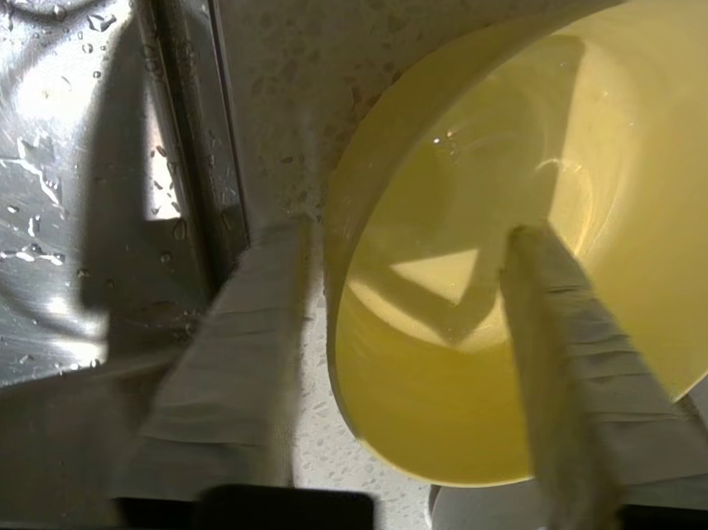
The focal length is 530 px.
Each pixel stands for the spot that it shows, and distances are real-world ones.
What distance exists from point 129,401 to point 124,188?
150mm

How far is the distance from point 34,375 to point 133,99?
19.8cm

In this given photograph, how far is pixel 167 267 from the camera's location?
1.158 feet

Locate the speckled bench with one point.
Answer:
(288,79)

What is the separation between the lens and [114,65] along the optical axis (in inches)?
11.56

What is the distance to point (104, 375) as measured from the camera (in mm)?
367

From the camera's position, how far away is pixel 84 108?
0.300 metres

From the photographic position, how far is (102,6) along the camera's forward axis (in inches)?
10.94

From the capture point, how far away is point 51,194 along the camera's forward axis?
316 mm

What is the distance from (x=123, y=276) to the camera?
0.347 metres

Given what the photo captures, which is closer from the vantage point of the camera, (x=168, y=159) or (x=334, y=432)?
(x=334, y=432)

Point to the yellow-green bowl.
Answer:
(652, 179)

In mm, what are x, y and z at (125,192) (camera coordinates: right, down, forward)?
(-140, -44, 326)

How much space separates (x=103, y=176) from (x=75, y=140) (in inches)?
0.97

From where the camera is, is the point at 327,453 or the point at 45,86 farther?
the point at 45,86

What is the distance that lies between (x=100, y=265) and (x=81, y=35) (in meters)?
0.137

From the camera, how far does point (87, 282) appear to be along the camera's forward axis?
342mm

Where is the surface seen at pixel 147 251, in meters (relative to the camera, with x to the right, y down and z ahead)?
(-0.133, -0.008, 0.344)
